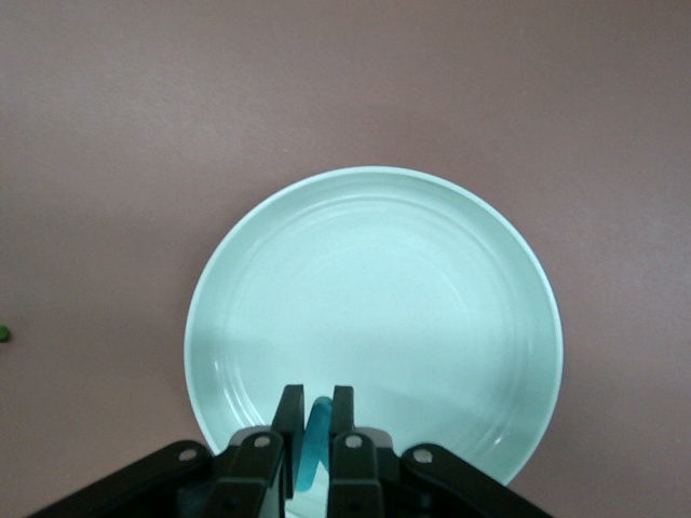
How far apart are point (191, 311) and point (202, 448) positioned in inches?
4.42

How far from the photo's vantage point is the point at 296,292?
0.780 ft

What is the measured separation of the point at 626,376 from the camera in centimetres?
24.2

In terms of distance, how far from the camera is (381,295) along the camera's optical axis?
23.7 cm

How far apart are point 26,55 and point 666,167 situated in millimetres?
373

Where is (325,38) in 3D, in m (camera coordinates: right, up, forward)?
(-0.013, 0.126, 0.235)

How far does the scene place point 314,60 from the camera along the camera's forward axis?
0.775 ft

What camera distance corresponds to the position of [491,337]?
0.764 feet

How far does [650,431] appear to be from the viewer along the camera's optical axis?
9.57 inches

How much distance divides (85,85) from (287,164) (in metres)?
0.13

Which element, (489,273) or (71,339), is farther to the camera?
(71,339)

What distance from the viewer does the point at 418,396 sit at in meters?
0.24

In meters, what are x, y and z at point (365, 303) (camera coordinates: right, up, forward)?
(0.010, -0.024, 0.237)

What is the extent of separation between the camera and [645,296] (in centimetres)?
23.9

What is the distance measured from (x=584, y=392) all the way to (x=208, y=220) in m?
0.24

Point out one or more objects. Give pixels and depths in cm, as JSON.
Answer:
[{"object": "green plate", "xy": [378, 281], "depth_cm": 23.6}]
